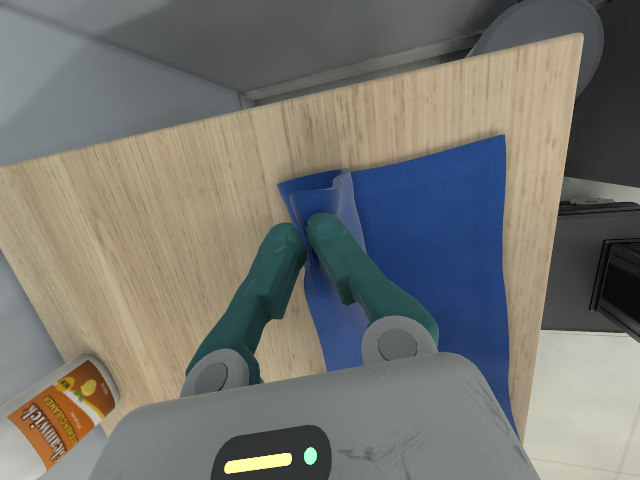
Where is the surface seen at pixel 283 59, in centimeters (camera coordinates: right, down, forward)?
(-10.9, -53.8, 74.3)

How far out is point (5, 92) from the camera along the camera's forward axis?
38.3 cm

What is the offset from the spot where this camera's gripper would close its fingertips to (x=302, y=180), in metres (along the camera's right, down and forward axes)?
(-0.007, -0.045, 0.073)

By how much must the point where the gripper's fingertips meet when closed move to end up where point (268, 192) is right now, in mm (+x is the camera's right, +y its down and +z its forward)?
(-39, -40, 99)

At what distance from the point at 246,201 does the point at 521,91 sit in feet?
0.706

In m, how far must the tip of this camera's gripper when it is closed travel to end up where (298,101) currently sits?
0.124

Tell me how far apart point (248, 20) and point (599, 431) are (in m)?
2.109

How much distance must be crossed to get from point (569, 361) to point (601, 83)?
1105mm

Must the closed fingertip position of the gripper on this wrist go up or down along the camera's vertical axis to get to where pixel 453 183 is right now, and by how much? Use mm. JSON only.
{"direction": "up", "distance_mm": 38}

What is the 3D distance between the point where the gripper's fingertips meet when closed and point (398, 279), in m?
0.123

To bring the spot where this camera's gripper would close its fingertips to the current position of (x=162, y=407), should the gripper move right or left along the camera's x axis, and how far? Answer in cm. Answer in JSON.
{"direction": "left", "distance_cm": 2.5}

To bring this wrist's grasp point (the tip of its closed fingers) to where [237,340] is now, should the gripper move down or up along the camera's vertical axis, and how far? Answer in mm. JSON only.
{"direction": "down", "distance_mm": 34}

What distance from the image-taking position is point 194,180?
23.7 centimetres

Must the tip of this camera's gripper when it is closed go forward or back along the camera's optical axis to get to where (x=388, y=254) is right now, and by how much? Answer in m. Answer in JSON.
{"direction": "forward", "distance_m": 0.086}

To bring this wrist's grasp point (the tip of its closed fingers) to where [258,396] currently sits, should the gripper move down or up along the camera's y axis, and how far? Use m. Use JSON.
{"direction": "down", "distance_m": 0.031}

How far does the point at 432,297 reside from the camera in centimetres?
21.1

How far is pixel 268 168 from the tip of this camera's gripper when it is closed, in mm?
115

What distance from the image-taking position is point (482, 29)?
29.23 inches

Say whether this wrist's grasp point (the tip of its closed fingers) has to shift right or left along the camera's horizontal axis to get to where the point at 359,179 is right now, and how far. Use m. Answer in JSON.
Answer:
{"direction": "right", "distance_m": 0.037}

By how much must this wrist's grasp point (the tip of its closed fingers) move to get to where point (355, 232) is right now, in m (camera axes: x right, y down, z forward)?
(0.031, -0.003, 0.051)
